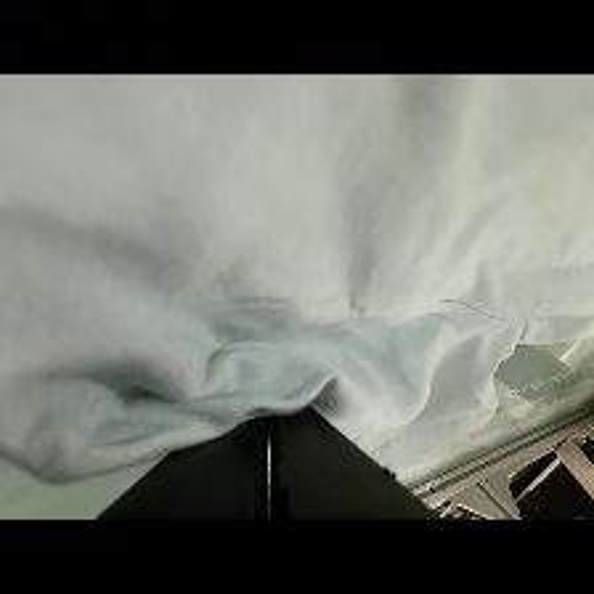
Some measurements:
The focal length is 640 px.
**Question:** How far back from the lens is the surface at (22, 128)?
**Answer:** 3.5 inches

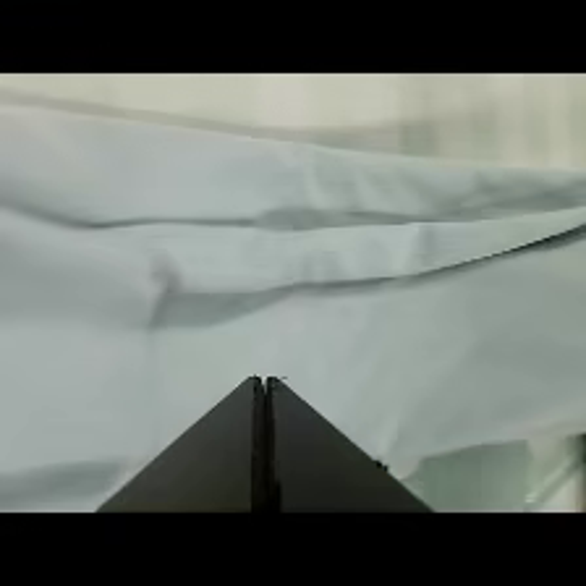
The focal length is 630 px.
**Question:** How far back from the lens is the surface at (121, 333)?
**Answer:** 11.0 inches

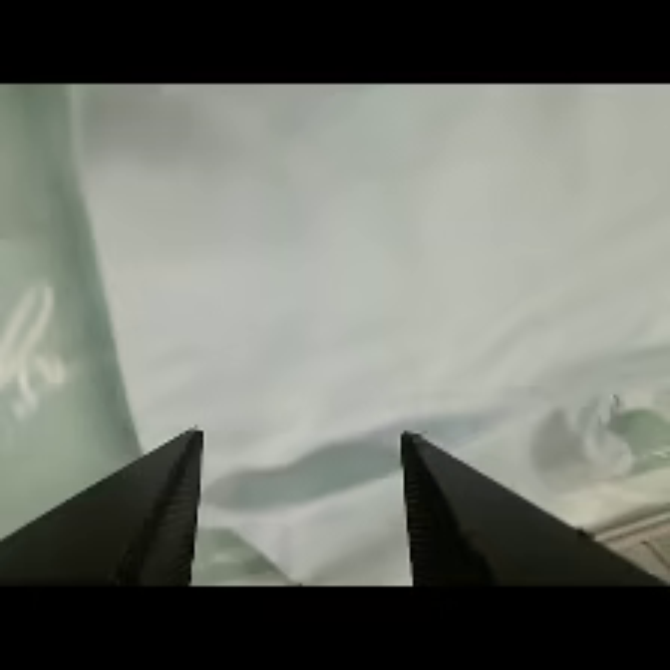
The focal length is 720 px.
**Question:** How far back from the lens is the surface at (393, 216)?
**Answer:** 9.0 inches

